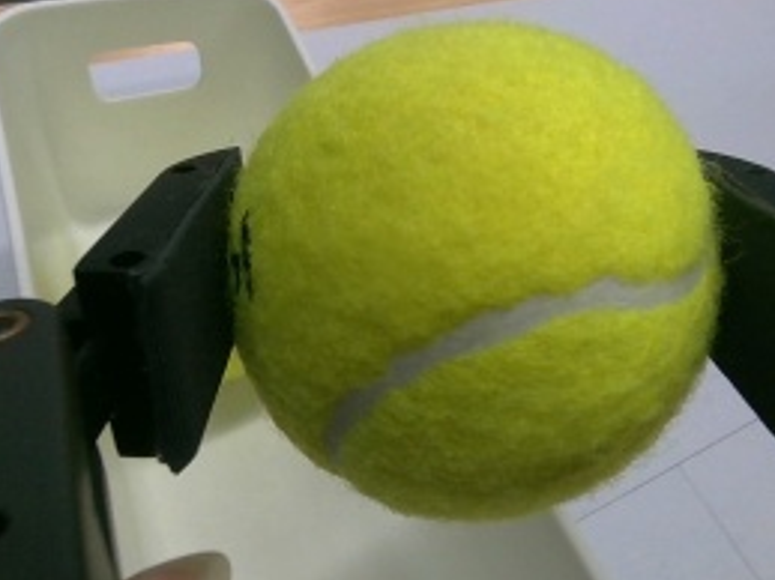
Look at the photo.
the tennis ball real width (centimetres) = 5
